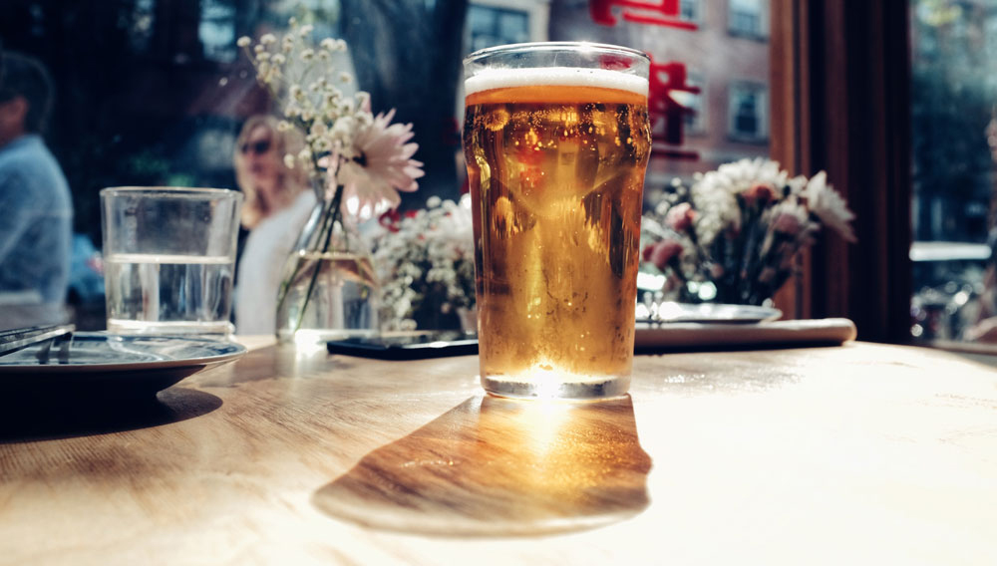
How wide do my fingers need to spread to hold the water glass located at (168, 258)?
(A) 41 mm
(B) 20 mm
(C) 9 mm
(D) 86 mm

(D)

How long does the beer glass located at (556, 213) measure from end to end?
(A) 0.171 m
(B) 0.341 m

(A)

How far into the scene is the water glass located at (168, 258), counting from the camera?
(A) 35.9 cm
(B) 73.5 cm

(B)

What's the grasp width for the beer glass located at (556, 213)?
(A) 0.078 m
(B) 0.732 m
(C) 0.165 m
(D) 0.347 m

(A)

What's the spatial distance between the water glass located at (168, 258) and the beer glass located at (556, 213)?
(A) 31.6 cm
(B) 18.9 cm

(A)

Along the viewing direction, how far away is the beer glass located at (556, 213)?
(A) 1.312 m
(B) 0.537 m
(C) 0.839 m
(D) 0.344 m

(B)

